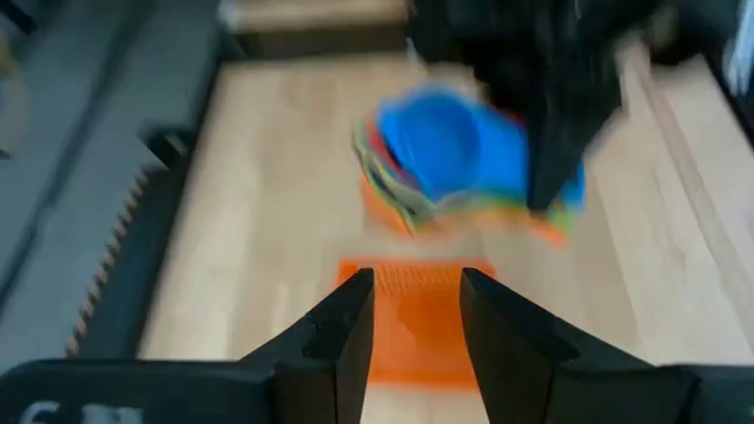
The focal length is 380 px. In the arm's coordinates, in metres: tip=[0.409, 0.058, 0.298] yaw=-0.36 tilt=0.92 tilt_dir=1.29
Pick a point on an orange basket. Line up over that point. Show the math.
Orange basket: pixel (420, 355)
Going straight down, the gripper lands at: (426, 405)
Error right in the picture ≈ -0.003 m
Error up in the picture ≈ 0.045 m
Picture right, in the arm's axes = (cos(yaw), sin(yaw)) = (cos(-0.36), sin(-0.36)) = (0.936, -0.352)
Picture up, in the arm's axes = (-sin(yaw), cos(yaw)) = (0.352, 0.936)
Move = error right × picture right + error up × picture up = -0.003 × (0.936, -0.352) + 0.045 × (0.352, 0.936) = (0.013, 0.043) m
Target = tip + move = (0.409, 0.058) + (0.013, 0.043) = (0.422, 0.101) m
Length of the move = √(0.013² + 0.043²) = 0.045 m
Lined up already (within 0.02 m)? 0.045 ≥ 0.02, so no
